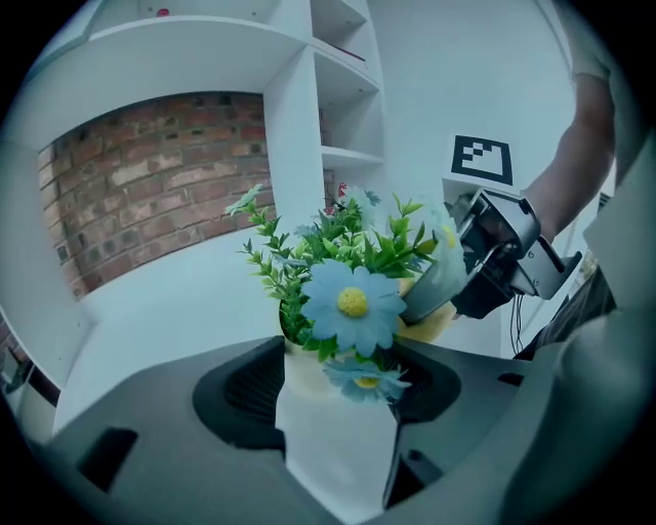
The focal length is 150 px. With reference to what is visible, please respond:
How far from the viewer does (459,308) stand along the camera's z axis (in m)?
0.128

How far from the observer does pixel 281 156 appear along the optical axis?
0.358m

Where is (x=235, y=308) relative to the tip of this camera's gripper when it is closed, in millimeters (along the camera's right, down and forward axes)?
(-166, 25, 122)

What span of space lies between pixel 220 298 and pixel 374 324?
28.6 cm

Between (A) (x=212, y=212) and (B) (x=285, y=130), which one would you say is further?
(A) (x=212, y=212)

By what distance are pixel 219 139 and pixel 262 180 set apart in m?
0.199

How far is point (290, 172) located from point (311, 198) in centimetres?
10.1

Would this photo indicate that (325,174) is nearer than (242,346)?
No

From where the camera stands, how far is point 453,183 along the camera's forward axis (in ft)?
0.319

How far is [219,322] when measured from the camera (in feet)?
0.683

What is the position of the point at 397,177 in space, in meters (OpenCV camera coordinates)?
(0.212, -0.263, 0.427)

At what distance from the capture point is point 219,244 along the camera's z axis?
1.273ft

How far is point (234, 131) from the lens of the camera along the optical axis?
36.2 centimetres

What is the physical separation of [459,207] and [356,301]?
0.131 metres

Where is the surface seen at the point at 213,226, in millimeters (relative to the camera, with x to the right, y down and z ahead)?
(-374, -115, 426)

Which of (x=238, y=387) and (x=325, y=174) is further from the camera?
(x=325, y=174)

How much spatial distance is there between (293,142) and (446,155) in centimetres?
39.3

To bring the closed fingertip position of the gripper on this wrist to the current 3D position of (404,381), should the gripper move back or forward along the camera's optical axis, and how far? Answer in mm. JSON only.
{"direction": "back", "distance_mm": 50}

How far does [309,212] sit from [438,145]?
1.302 ft

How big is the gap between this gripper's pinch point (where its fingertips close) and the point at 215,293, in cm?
26.7

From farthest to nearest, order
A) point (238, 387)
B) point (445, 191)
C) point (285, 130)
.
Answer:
point (285, 130) > point (445, 191) > point (238, 387)

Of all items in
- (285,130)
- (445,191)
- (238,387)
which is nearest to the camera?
(238,387)

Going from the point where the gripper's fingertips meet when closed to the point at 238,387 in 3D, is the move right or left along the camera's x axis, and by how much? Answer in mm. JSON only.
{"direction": "left", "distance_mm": 44}

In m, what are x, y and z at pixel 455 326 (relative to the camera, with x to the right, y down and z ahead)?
(0.187, 0.096, 0.182)

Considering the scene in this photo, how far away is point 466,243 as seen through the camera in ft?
0.321

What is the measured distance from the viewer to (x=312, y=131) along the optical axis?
10.04 inches

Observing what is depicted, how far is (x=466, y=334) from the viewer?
16.6 centimetres
